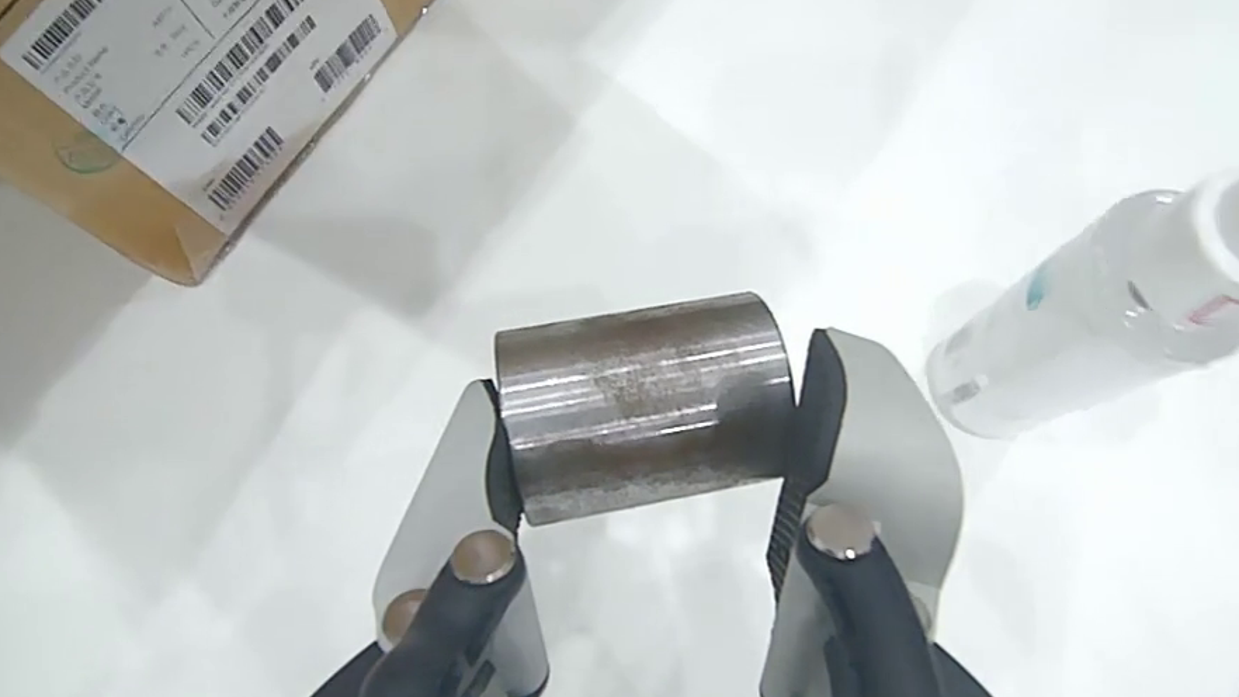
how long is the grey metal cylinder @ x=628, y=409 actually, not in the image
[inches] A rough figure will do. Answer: 2 inches.
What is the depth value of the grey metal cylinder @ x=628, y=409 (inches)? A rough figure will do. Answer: 4 inches.
